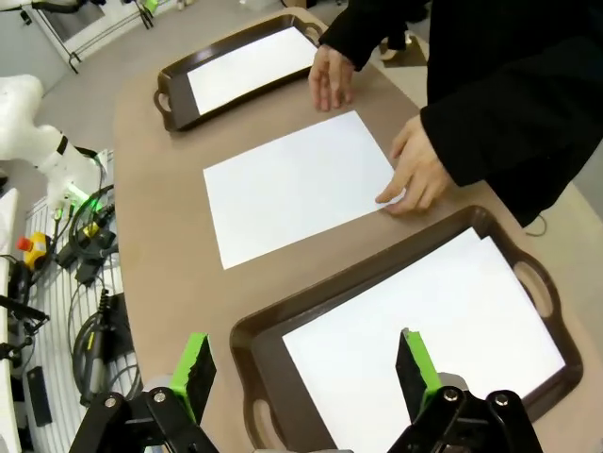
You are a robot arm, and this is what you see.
What is the true length of the paper seen at (317, 178), not its size in pixels? [centimeters] 29.1cm
What depth does the camera see the dark brown rectangular tray seen at (267, 368) at? [centimeters] 40.6cm
